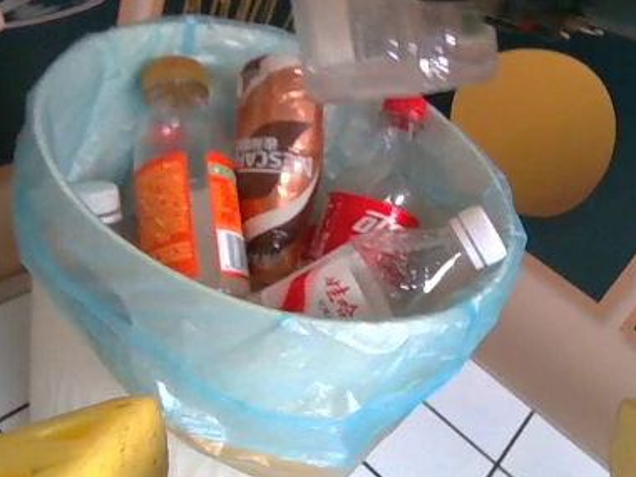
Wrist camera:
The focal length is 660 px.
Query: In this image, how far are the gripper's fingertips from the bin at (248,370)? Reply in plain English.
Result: Straight-line range from the fingertips to the bin at (248,370): 180 millimetres.
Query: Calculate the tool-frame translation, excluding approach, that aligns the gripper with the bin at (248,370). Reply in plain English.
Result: In the end effector's frame, pointing the fingers straight at the bin at (248,370) calls for a shift of 54 millimetres to the left and 108 millimetres down.
